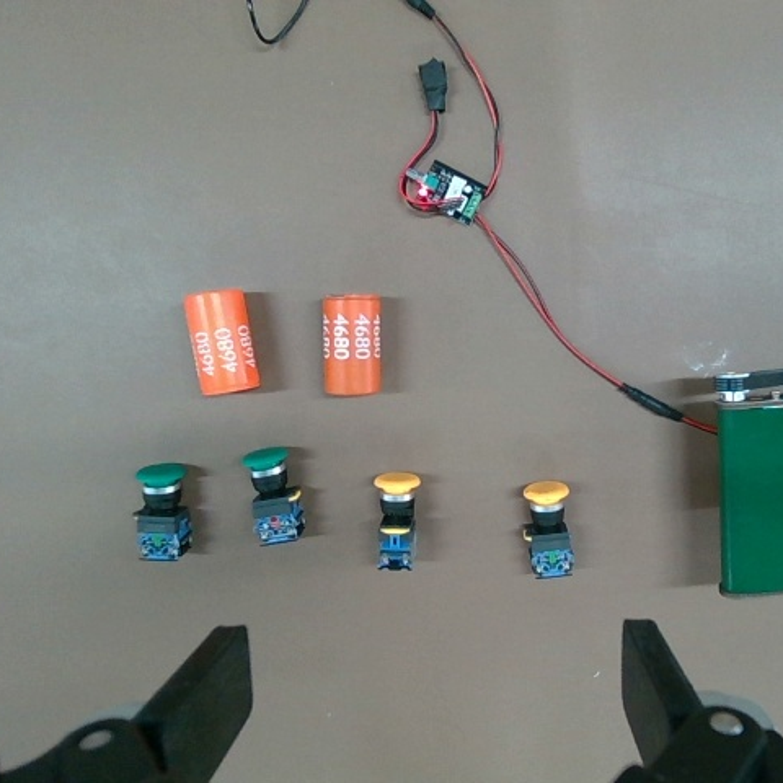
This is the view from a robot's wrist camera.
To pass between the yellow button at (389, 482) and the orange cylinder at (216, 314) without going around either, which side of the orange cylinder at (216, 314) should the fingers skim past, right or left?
Right.
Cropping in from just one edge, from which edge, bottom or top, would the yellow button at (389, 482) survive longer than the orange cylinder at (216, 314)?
Top.
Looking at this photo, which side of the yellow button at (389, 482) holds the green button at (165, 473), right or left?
Left.
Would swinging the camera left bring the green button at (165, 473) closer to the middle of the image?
Yes.
